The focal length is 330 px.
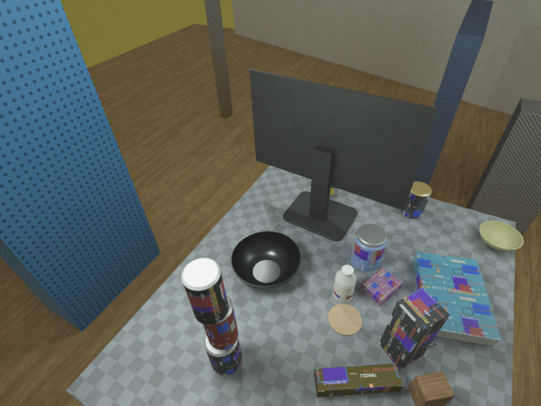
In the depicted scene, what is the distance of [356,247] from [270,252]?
0.849 ft

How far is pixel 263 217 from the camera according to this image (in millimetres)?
1150

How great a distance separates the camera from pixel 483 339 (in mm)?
791

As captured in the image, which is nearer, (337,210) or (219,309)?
(219,309)

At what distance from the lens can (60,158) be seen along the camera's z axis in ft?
4.489

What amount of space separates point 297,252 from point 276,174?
1.485ft

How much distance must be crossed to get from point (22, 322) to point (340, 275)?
1.870 metres

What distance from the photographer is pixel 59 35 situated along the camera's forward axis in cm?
122.0

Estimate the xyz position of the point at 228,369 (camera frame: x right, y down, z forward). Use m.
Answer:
(-0.094, 0.376, 0.750)

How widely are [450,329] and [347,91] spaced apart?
63.0 cm

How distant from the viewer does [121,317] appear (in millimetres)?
1820

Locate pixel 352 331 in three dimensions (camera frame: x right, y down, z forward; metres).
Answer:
(0.206, 0.324, 0.836)

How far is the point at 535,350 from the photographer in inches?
63.95

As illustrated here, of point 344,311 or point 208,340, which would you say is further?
point 344,311

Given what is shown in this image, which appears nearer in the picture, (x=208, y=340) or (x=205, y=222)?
(x=208, y=340)

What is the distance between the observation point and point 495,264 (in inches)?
38.43

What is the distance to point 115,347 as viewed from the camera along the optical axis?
2.718ft

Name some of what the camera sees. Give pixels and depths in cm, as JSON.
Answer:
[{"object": "block", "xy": [431, 390], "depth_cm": 67.5}, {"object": "book", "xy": [458, 298], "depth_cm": 86.1}, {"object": "bowl", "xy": [266, 260], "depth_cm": 100.9}, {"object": "coaster", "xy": [345, 319], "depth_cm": 86.0}]
